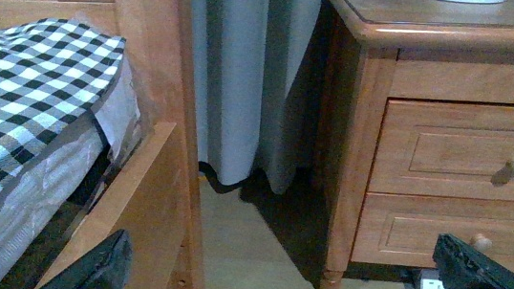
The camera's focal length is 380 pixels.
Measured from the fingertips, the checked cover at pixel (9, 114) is 21 cm away.
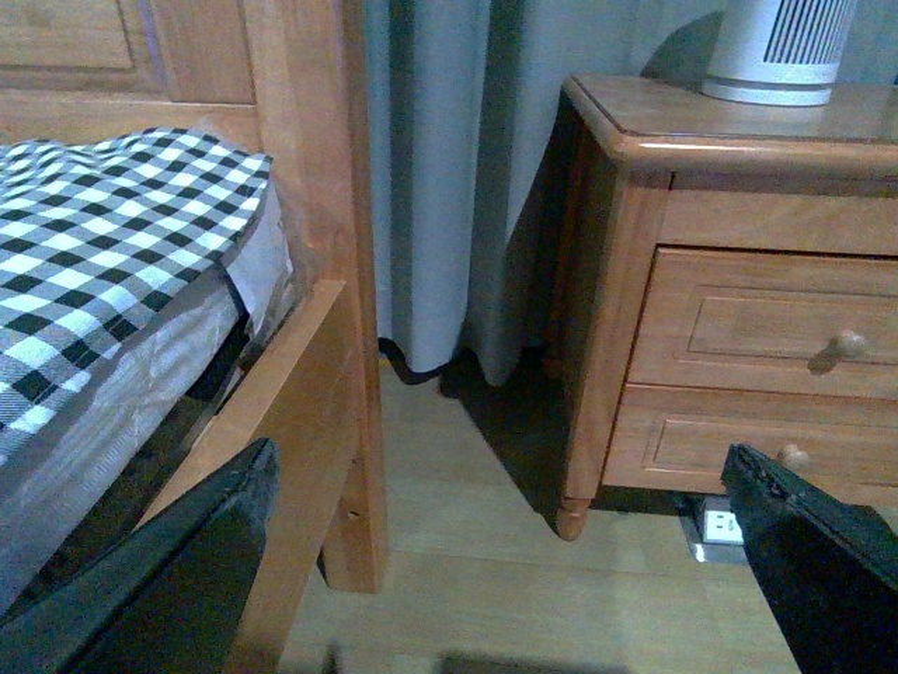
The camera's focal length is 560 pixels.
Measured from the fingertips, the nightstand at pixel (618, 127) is 40 cm away.
